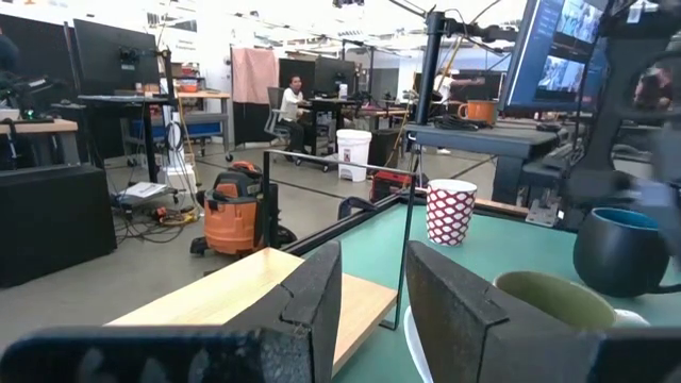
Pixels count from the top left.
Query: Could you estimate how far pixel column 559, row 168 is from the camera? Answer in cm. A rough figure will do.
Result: 82
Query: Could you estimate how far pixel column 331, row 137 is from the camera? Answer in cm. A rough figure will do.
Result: 453
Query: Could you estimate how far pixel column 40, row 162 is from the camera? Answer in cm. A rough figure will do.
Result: 216
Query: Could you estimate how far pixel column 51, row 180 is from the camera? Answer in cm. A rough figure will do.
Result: 188
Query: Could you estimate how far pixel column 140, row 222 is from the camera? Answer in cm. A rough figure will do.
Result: 268
